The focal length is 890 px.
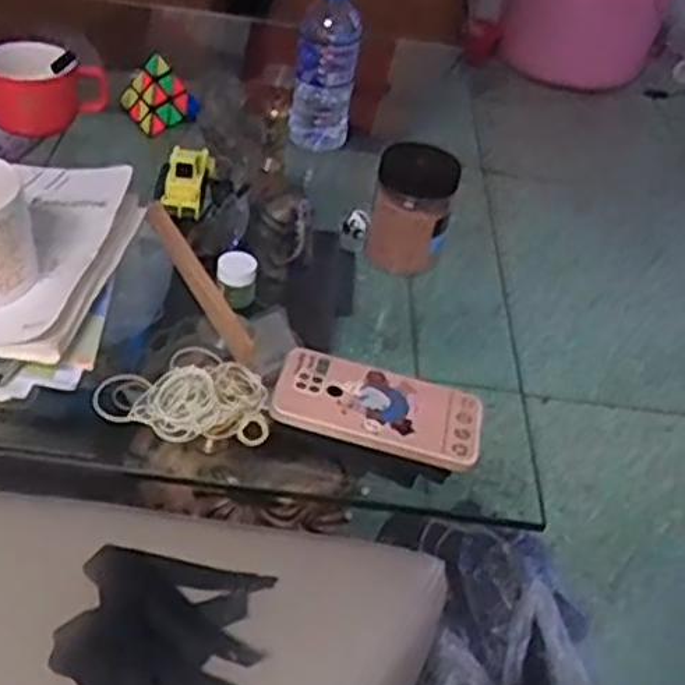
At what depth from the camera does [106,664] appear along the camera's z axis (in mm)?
551

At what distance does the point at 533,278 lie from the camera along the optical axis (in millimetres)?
1603

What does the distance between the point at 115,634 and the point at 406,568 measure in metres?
0.222

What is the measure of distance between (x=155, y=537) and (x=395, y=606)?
0.181 meters

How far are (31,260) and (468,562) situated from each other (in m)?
0.527

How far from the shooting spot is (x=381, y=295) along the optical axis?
1.457 m

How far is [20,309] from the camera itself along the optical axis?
0.688m

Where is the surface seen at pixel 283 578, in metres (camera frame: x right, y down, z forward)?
(-0.042, 0.167, 0.635)

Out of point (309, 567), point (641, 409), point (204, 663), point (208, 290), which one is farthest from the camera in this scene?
point (641, 409)

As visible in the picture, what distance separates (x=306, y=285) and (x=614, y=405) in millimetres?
525

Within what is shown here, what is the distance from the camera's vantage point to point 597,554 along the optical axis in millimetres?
1181

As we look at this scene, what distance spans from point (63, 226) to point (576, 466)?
848 mm

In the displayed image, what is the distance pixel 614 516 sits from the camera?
1.254 metres

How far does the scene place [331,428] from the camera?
2.138 feet

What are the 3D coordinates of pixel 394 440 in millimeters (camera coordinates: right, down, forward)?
(37, 71, 652)

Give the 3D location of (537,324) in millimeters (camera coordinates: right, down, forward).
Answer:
(333, -31, 1538)

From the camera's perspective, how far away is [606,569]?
1156 mm

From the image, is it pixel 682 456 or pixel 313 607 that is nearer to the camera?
pixel 313 607

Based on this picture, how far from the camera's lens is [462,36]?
8.301 ft

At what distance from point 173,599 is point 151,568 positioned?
2.8 centimetres

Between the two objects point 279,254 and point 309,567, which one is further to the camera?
point 279,254

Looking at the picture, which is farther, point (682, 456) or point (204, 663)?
point (682, 456)

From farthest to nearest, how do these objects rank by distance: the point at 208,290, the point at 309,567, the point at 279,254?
the point at 279,254, the point at 208,290, the point at 309,567
